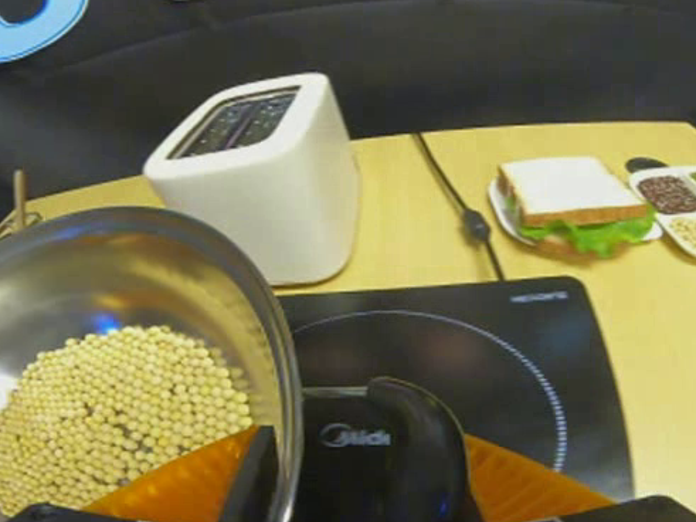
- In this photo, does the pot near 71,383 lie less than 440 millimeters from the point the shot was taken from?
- Yes.
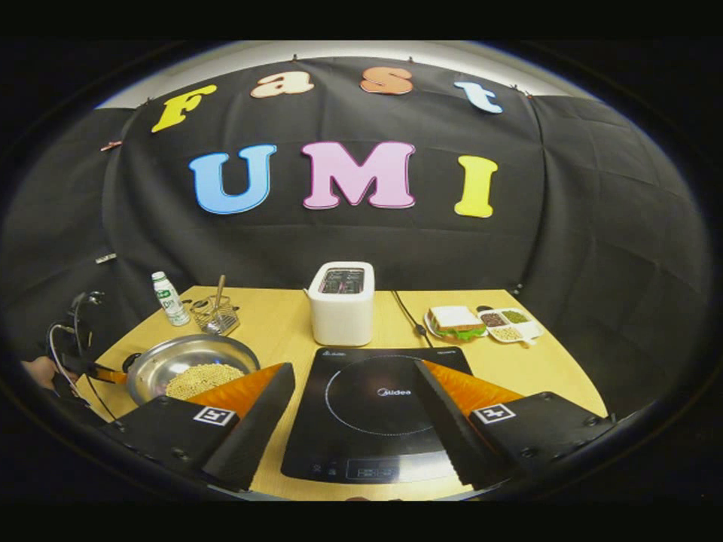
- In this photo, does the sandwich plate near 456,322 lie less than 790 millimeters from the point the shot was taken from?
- Yes.
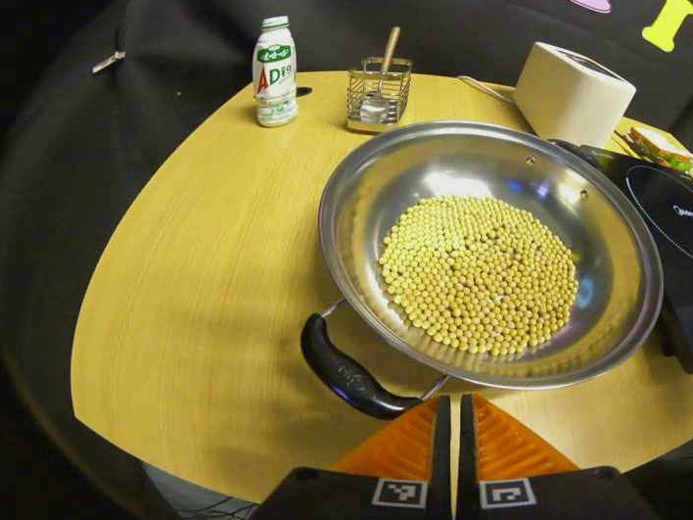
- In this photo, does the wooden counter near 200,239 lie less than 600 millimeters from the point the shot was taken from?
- Yes.
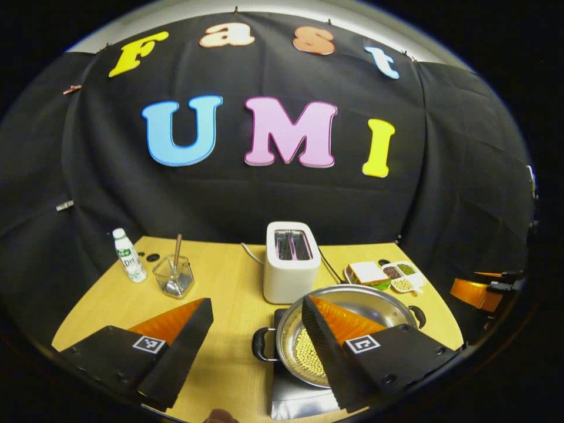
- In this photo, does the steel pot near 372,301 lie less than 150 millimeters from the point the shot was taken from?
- No.
